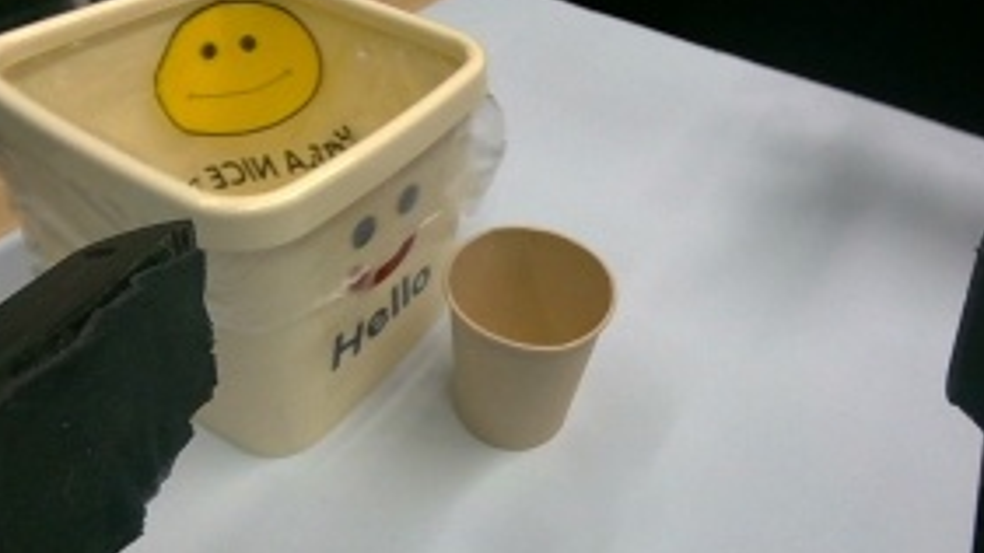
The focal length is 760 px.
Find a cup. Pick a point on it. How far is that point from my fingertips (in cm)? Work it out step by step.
Where the fingertips would meet: pixel (572, 275), depth ~ 11.4 cm
Cup: pixel (530, 285), depth ~ 36.2 cm
Ahead = object depth - fingertip depth = 36.2 - 11.4 = 24.8 cm
Right of the fingertips ~ 0.1 cm
Down from the fingertips ~ 2.1 cm
Total distance = sqrt(ahead**2 + right**2 + down**2) = sqrt(24.8**2 + 0.1**2 + 2.1**2) = 24.9 cm
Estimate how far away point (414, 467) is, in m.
0.34
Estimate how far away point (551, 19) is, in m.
0.71
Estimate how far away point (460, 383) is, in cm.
33.5
